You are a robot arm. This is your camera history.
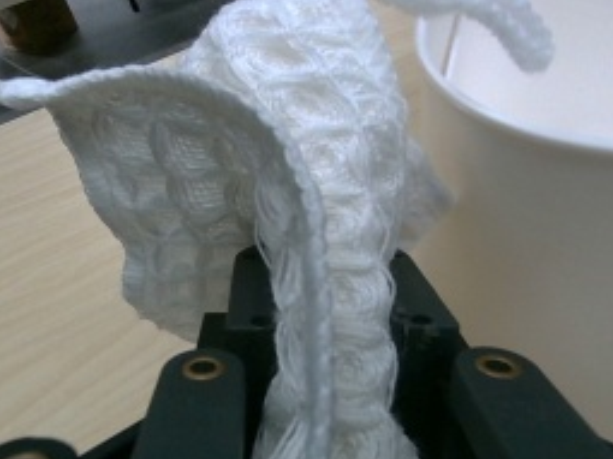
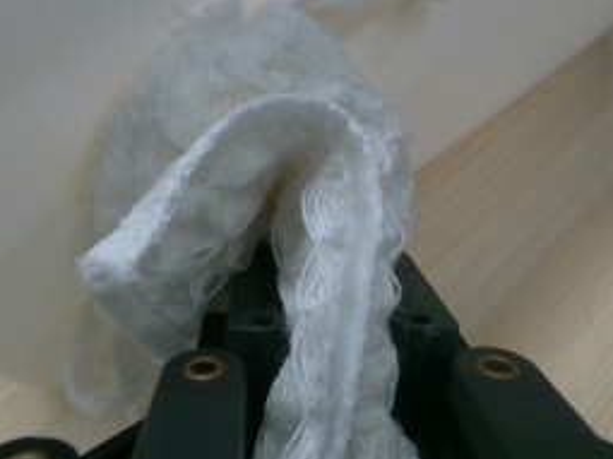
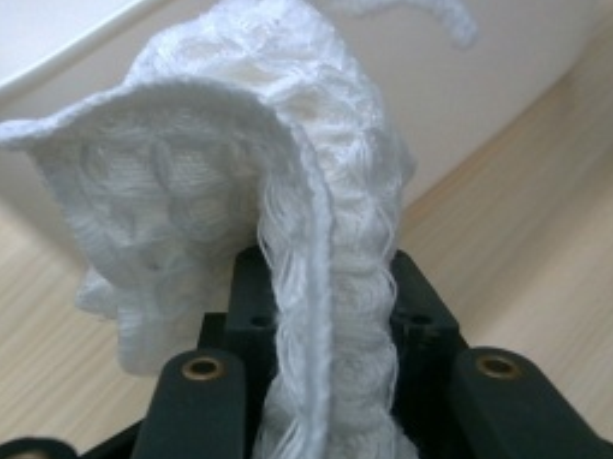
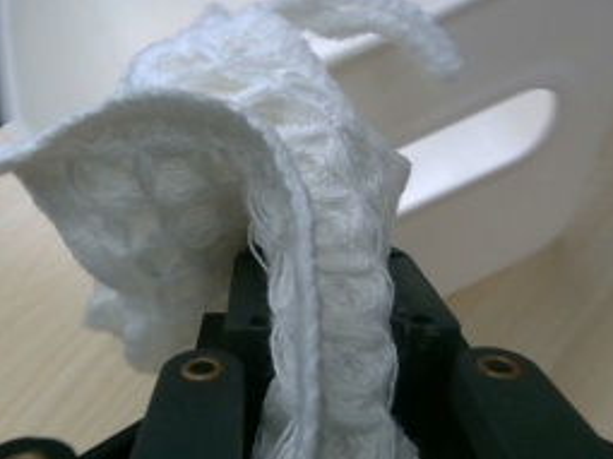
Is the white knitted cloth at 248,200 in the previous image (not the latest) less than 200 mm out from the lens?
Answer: yes
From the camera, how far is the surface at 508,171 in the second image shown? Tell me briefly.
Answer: That's 172 mm.
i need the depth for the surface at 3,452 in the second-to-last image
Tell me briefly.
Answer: It's roughly 57 mm from the lens.
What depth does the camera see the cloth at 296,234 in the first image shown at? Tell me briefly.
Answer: The cloth at 296,234 in the first image shown sits about 81 mm away.
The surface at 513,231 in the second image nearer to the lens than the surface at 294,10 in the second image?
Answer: no
